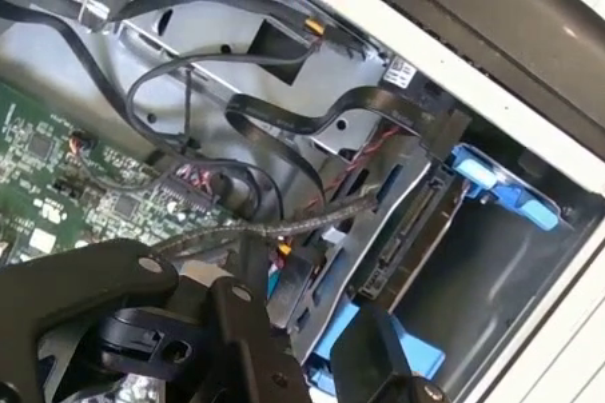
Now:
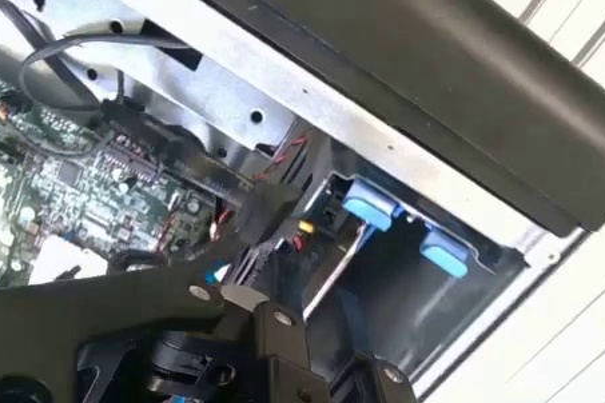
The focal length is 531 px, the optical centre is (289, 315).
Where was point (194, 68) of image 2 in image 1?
[290, 83]
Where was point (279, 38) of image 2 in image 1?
[424, 18]
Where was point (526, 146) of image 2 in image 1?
out of view
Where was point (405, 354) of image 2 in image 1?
[488, 323]
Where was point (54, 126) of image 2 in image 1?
[115, 163]
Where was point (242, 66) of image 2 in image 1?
[393, 40]
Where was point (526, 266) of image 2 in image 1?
out of view
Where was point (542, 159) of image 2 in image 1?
out of view
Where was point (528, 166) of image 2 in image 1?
out of view
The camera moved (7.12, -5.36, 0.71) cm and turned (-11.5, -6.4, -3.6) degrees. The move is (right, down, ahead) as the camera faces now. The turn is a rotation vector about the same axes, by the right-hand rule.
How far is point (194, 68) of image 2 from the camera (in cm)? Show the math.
Same point in image 1: (290, 83)
Lens distortion: small
Without the rotation = (290, 83) rotated by (11.5, 6.4, 3.6) degrees = (374, -58)
Disparity in x = 374 - 194 = 180 px
Pixels from centre = 374 - 289 = 85 px
Depth = (focal length × move right - pixels from centre × move ahead) / disparity = (531 × 7.12 - 85 × 0.71) / 180 = (3780.72 - 60.35) / 180 = 3720.37 / 180 = 20.7 cm
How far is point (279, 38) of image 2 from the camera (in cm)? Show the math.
Same point in image 1: (424, 18)
Lens distortion: small
Without the rotation = (424, 18) rotated by (11.5, 6.4, 3.6) degrees = (542, -146)
Disparity in x = 542 - 279 = 263 px
Pixels from centre = 542 - 289 = 253 px
Depth = (focal length × move right - pixels from centre × move ahead) / disparity = (531 × 7.12 - 253 × 0.71) / 263 = (3780.72 - 179.63) / 263 = 3601.09 / 263 = 13.7 cm
